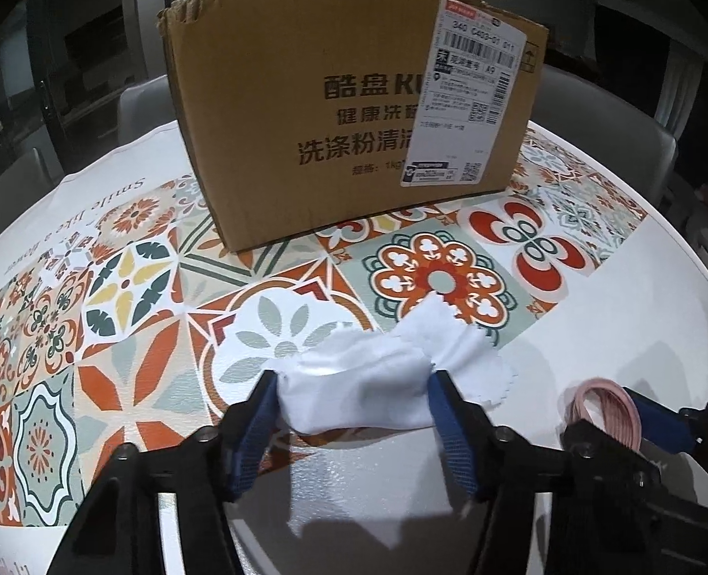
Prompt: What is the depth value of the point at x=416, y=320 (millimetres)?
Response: about 137 millimetres

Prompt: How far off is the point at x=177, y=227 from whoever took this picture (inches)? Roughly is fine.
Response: about 8 inches

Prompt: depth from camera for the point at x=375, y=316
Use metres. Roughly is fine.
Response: about 0.15 metres

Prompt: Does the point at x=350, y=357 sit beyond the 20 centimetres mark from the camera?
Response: no

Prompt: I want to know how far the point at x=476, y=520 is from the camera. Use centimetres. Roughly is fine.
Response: about 8 centimetres

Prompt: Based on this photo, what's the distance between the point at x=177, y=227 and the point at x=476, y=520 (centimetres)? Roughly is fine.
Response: about 26 centimetres

